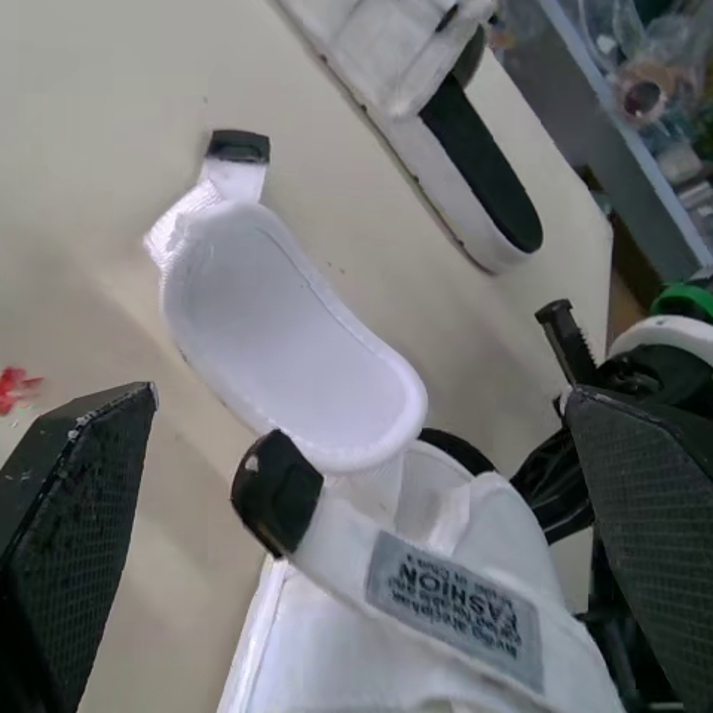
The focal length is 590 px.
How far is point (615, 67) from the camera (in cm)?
114.6
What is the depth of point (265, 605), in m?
0.139
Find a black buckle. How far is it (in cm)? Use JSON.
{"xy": [274, 492], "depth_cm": 10.0}
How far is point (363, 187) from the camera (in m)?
0.269
